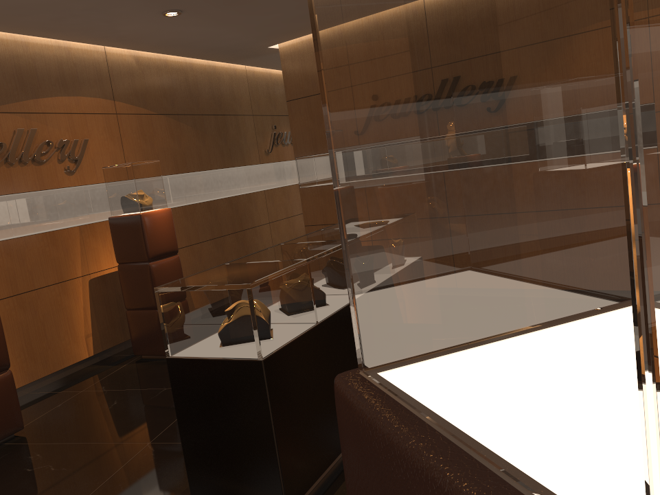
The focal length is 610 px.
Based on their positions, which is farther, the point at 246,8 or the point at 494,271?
the point at 246,8

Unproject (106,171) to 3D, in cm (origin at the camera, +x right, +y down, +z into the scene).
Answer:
(-223, -76, 608)

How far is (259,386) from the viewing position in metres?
2.94

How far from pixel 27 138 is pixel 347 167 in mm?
5993

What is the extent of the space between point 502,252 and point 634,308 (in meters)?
0.10

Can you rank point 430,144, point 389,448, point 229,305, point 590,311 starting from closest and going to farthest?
1. point 590,311
2. point 430,144
3. point 389,448
4. point 229,305

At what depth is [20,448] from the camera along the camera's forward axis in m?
4.43

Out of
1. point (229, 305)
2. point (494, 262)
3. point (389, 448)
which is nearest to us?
point (494, 262)

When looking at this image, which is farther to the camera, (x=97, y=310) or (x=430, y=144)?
(x=97, y=310)

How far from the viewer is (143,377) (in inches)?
224

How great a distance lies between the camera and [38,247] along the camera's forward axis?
5826 mm

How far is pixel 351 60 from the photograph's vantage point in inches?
21.4

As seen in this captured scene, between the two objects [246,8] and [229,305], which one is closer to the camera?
[229,305]

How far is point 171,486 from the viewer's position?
3.57 metres

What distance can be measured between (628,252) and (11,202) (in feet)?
20.2

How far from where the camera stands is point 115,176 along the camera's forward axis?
6043mm

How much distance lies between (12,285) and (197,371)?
333cm

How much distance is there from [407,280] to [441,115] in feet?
0.50

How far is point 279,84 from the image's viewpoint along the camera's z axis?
32.8 feet

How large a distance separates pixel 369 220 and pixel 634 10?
329 mm

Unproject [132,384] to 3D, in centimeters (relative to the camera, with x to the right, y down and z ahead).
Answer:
(-179, 125, 552)

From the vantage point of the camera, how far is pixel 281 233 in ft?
32.1

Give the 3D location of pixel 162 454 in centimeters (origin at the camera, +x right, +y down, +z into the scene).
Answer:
(-110, 136, 401)
